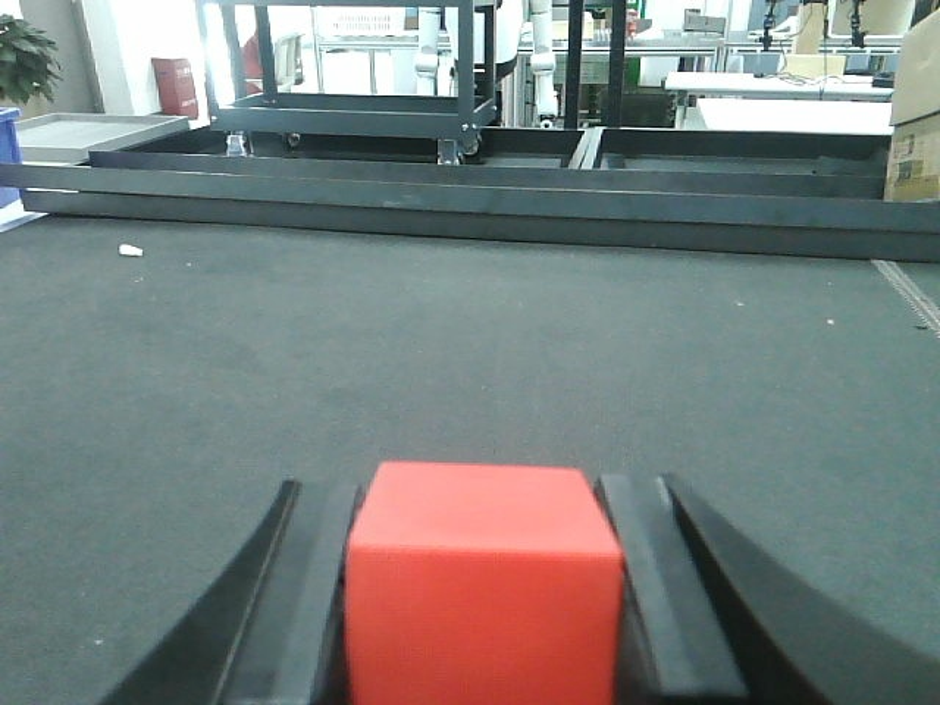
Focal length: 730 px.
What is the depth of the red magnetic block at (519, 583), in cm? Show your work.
Actual span ≈ 3.2 cm
Edge pixels: (347, 583), (622, 583)
Apparent span = 622 - 347 = 275 px
Distance from the camera = focal length × actual span / apparent span = 730 × 3.2 / 275 = 8.5 cm
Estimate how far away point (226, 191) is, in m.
1.091
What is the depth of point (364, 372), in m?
0.700
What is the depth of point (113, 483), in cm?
54.9
